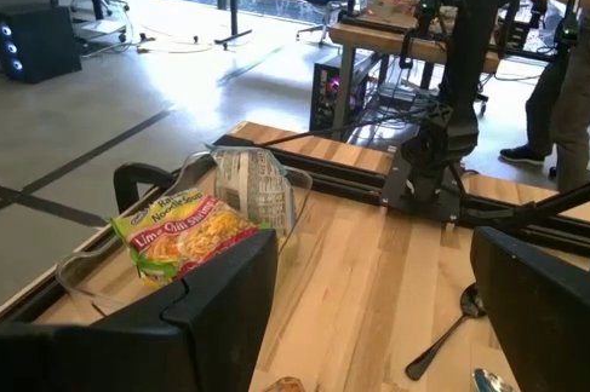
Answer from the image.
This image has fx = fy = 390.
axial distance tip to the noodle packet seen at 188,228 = 27.5 cm
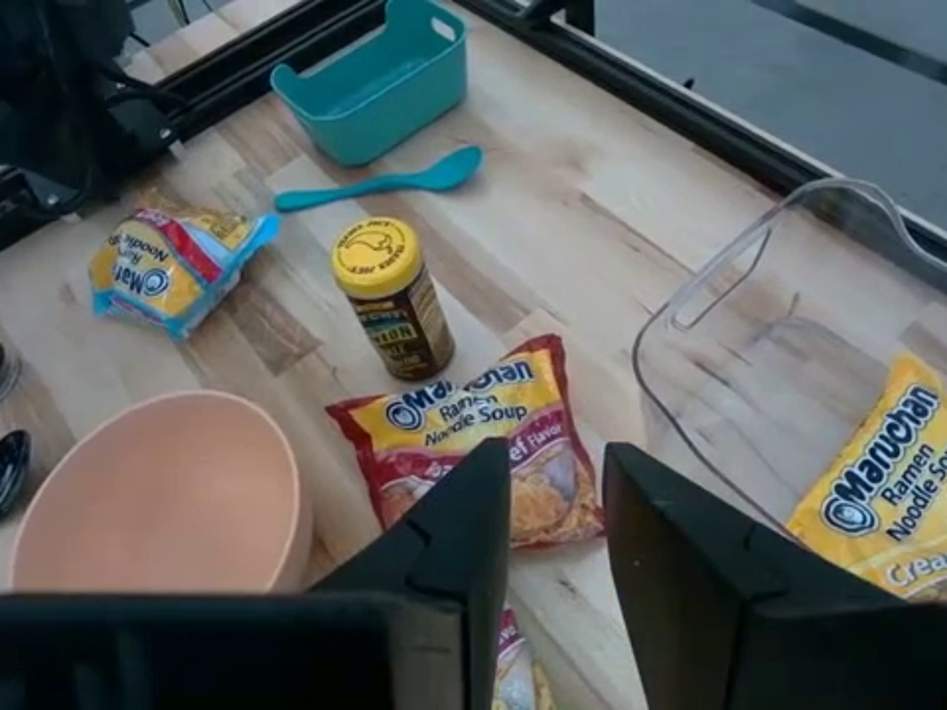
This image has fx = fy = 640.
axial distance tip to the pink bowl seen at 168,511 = 22.3 cm
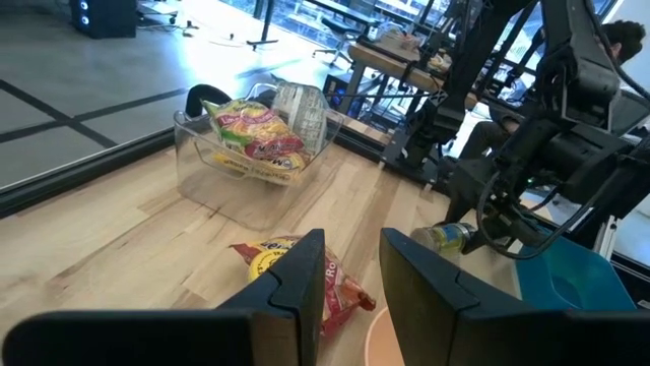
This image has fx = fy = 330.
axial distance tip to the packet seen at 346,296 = 18.9 cm
